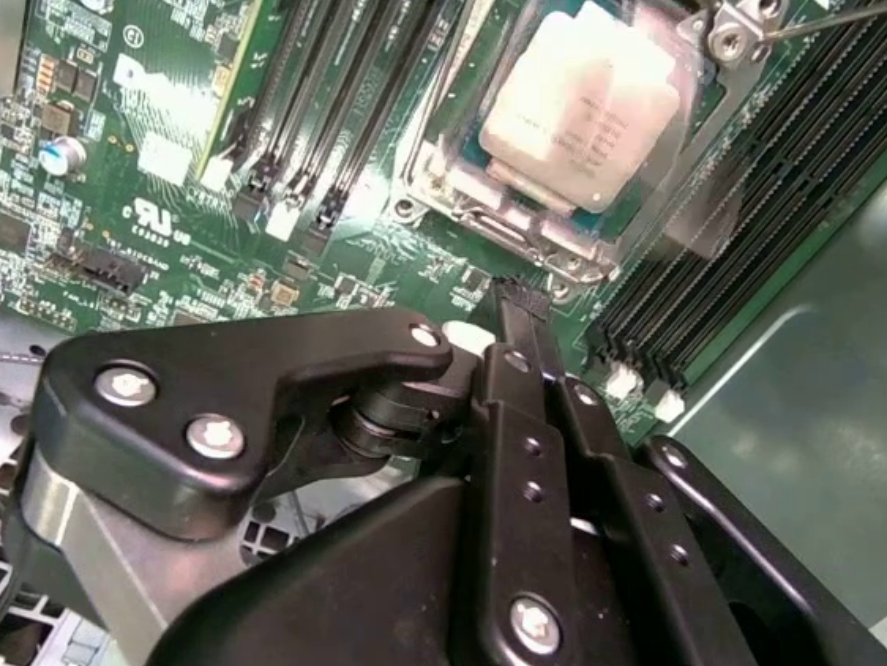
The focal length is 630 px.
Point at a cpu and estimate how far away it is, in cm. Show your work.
Position in the image: (592, 109)
Edges: (517, 63), (653, 146)
Size in the image = √((653 - 517)² + (146 - 63)²) = 159 px
True size ≈ 4.3 cm
Depth = focal length × true size / size in the image = 630 × 4.3 / 159 = 17.0 cm
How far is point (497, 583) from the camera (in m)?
0.066
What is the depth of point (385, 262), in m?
0.196
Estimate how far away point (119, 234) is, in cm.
19.0
